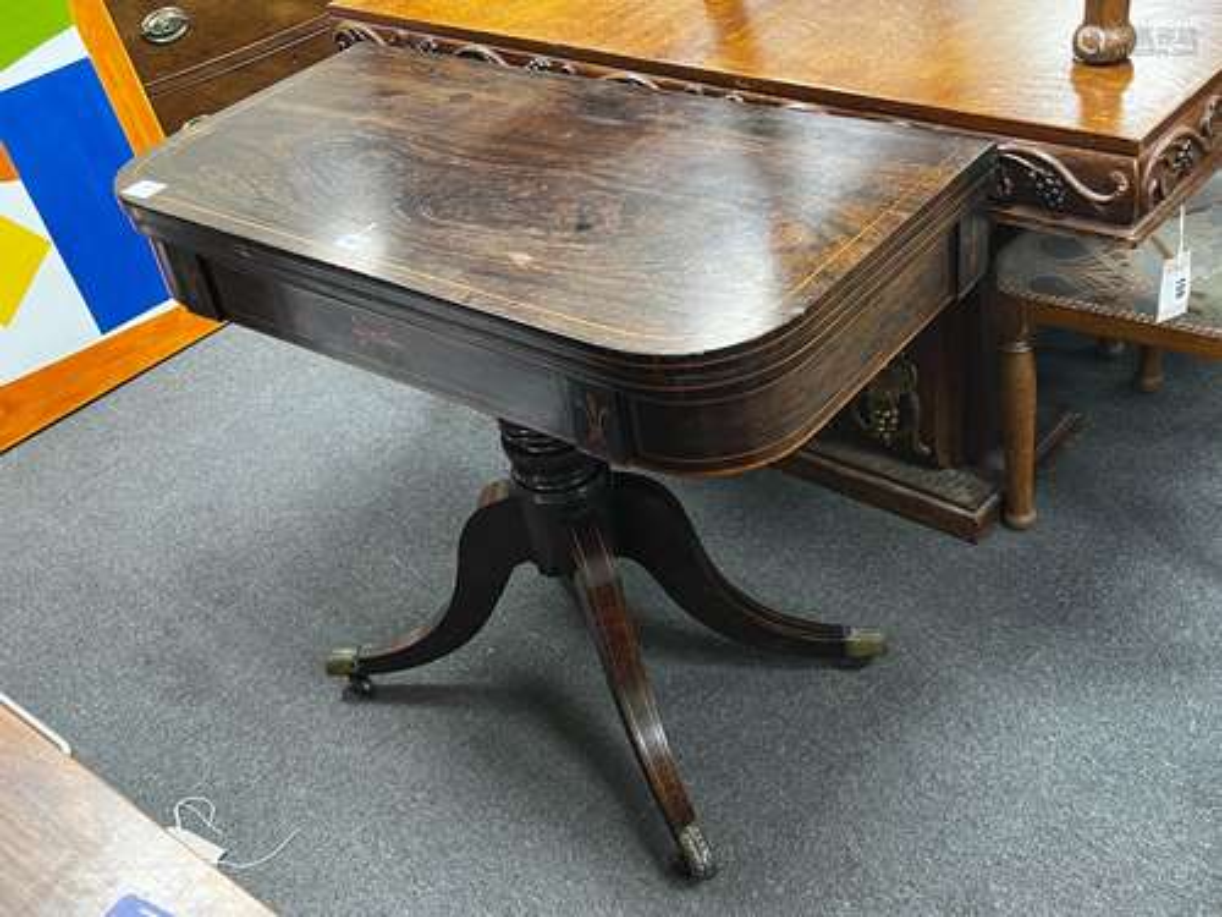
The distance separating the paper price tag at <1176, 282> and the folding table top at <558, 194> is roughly 3ft.
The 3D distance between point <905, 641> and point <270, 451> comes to 4ft.
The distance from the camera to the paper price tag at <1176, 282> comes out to 8ft.
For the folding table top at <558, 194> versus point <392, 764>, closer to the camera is the folding table top at <558, 194>.
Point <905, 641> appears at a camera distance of 9ft.
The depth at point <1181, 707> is 9ft.
